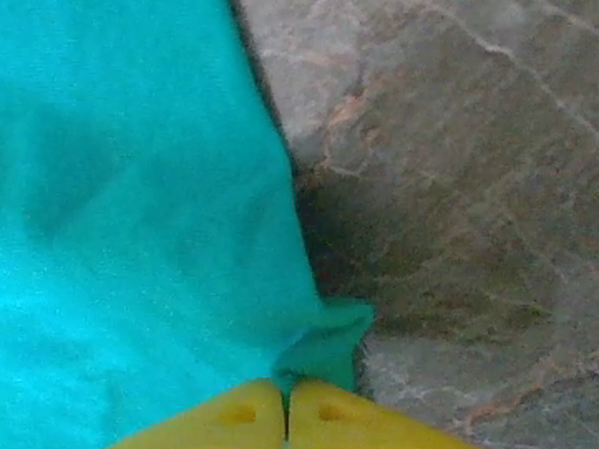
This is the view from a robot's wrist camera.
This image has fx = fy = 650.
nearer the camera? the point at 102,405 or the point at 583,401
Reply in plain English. It looks like the point at 583,401 is nearer.
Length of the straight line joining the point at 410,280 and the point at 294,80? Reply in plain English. Estimated: 33 mm.
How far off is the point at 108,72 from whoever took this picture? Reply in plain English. Looks like 92 mm.
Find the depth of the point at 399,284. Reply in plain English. Its depth is about 95 mm.
